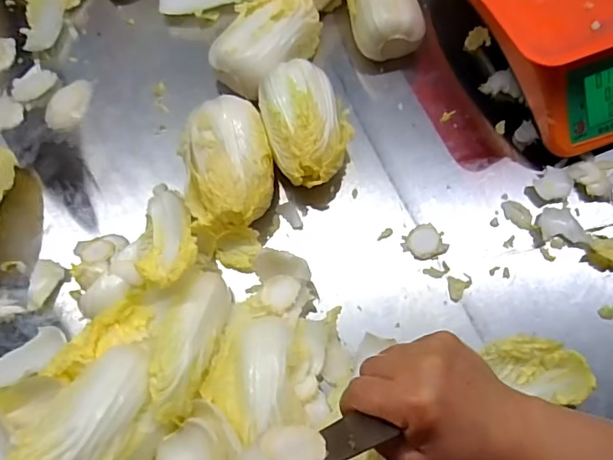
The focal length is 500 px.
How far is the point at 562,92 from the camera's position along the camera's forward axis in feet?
1.487

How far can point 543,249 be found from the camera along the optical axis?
470 millimetres

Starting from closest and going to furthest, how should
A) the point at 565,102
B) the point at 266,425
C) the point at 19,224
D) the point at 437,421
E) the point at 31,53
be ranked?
the point at 437,421 → the point at 266,425 → the point at 565,102 → the point at 19,224 → the point at 31,53

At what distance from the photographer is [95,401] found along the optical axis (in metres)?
0.388

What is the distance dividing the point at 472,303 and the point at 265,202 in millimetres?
217

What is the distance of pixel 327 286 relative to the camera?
47.8cm

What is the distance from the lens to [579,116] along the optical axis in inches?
18.31

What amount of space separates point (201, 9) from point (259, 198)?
0.279 meters

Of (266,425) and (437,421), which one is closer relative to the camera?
(437,421)

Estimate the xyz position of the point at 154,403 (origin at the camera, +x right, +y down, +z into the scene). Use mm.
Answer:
(-112, 129, 399)

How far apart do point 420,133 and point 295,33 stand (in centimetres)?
17.3

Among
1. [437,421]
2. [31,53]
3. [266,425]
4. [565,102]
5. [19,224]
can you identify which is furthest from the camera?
[31,53]

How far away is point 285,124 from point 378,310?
0.194m

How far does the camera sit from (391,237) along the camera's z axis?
0.490m

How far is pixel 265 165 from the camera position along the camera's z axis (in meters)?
0.477

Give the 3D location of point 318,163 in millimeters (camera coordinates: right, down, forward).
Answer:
(13, -63, 473)

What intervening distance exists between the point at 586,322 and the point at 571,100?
21.4 cm

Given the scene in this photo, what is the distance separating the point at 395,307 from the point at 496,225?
0.133m

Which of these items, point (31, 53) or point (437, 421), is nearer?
point (437, 421)

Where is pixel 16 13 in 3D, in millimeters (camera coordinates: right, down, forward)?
(-352, -267, 645)

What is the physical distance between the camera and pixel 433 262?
18.74 inches

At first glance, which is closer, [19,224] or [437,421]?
[437,421]

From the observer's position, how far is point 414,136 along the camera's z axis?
527 millimetres
